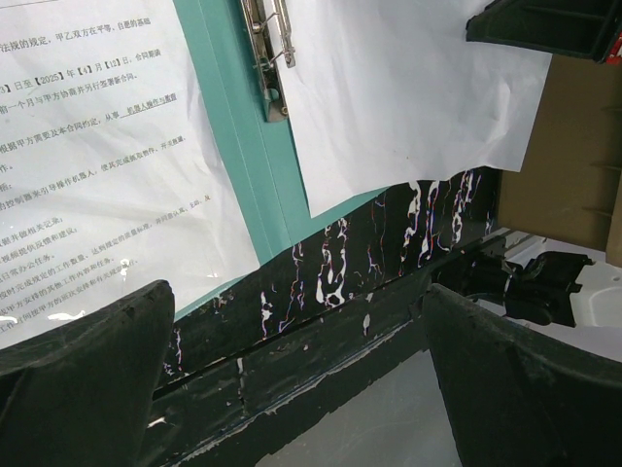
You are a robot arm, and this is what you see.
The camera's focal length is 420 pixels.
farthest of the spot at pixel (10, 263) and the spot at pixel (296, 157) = spot at pixel (296, 157)
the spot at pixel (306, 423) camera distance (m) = 0.428
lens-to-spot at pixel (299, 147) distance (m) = 0.340
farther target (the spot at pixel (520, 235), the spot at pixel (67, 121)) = spot at pixel (520, 235)
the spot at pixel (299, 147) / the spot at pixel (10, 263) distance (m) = 0.212
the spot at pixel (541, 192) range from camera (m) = 0.559
